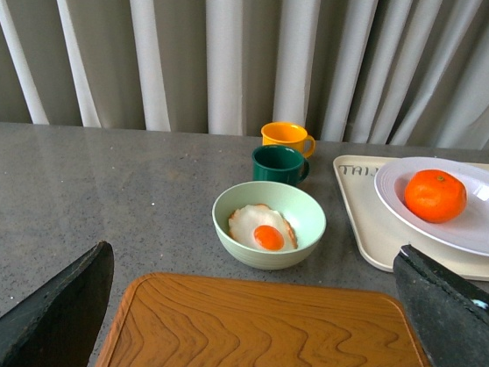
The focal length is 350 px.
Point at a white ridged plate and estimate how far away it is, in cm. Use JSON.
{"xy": [474, 232], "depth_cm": 46.7}
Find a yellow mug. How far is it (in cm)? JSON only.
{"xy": [285, 133], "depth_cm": 61.4}
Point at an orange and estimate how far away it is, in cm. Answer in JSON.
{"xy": [435, 195], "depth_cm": 45.4}
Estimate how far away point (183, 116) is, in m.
0.725
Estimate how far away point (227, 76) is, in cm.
64.0
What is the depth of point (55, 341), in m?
0.071
